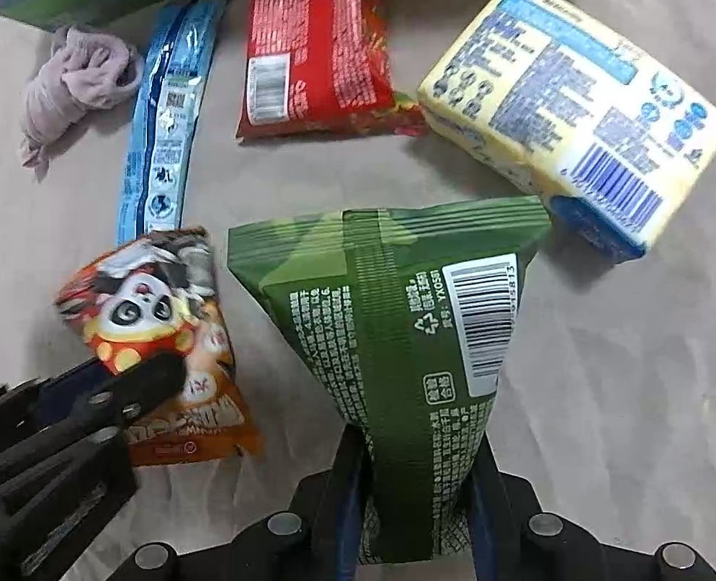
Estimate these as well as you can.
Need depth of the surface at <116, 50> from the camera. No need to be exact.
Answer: 0.20 metres.
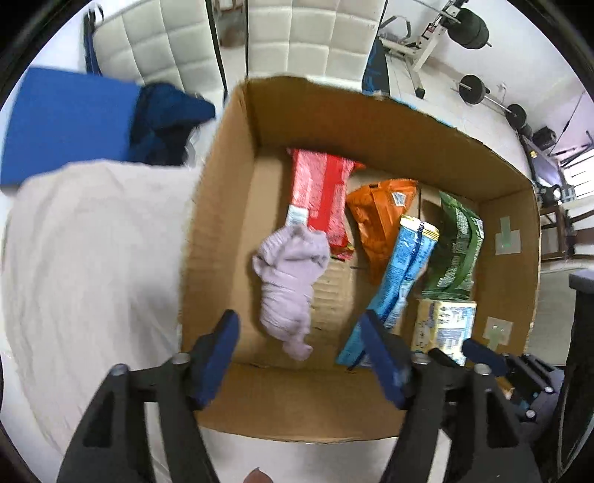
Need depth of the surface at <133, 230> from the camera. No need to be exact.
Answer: 0.21 metres.
